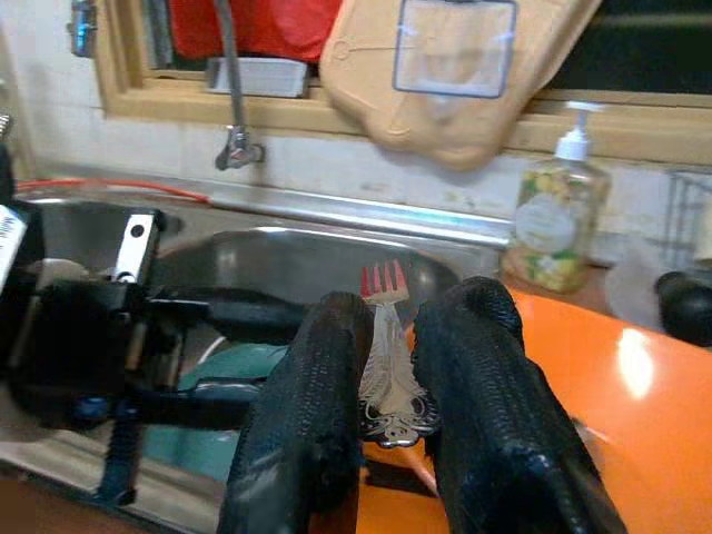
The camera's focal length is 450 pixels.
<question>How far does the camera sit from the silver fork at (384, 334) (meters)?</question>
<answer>Approximately 0.119 meters.</answer>
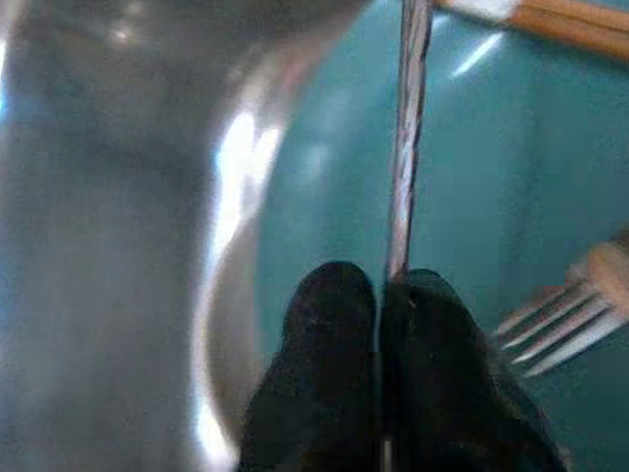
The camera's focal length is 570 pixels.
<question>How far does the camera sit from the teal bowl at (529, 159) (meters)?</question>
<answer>Approximately 0.175 meters.</answer>
